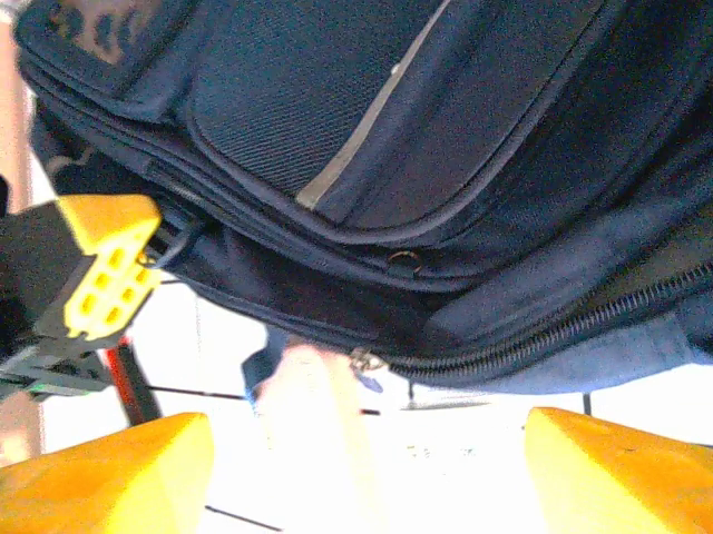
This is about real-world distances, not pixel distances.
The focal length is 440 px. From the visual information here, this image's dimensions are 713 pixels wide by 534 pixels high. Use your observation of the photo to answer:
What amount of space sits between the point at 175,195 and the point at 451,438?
0.663 ft

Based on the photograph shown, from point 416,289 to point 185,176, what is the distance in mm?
121

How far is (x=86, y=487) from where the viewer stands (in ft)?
0.230

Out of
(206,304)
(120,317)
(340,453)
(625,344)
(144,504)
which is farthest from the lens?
(206,304)

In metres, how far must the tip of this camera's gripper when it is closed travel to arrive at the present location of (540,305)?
0.082

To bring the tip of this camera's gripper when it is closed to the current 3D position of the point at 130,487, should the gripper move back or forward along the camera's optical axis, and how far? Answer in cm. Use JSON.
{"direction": "back", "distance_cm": 2.9}

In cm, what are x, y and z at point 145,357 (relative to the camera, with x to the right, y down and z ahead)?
(-20.5, 8.4, 42.6)

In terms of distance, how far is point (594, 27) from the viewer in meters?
0.146

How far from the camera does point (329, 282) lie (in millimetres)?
192

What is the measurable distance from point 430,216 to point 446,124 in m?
0.035

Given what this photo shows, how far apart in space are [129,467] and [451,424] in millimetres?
218

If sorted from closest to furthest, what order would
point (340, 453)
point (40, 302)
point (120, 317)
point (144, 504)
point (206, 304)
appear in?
point (144, 504)
point (40, 302)
point (120, 317)
point (340, 453)
point (206, 304)

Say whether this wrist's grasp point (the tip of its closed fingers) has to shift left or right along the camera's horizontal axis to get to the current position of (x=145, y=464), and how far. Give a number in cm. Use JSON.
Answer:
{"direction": "left", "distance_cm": 3.5}

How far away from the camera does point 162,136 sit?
0.214 m

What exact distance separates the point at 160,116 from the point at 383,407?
215mm

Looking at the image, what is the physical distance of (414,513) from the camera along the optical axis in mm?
274

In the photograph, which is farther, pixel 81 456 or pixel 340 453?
pixel 340 453

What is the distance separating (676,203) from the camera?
0.447 ft

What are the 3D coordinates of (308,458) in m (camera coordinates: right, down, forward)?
(-0.034, 0.132, 0.308)

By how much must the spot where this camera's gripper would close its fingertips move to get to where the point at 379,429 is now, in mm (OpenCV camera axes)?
(13, 70, 196)

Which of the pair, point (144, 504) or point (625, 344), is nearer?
point (144, 504)

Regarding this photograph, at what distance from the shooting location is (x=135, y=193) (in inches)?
8.77

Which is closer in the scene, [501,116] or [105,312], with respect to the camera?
[501,116]

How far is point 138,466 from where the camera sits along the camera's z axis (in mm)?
68

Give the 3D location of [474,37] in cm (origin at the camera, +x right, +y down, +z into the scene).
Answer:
(4.2, -8.4, 15.6)

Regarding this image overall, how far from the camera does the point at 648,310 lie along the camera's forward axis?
0.132m
